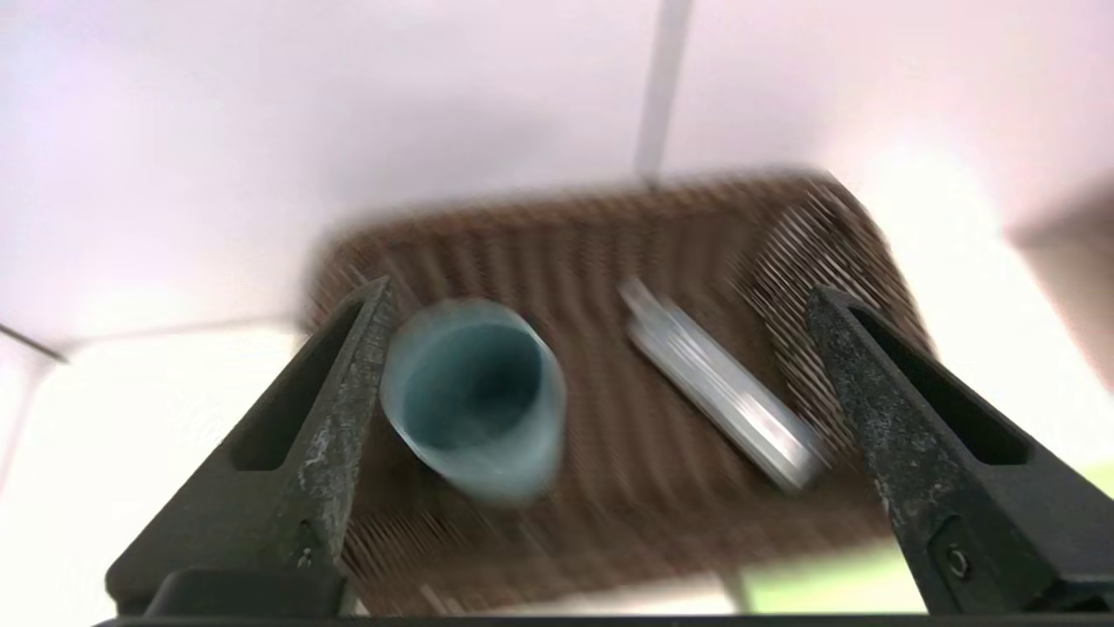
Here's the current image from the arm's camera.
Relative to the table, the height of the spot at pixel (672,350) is 24 mm.
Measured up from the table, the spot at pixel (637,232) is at 74 mm.
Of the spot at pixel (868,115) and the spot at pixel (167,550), the spot at pixel (868,115) is lower.
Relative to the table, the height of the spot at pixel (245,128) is 161 mm.
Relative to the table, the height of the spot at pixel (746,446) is 19 mm.
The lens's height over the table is 347 mm.
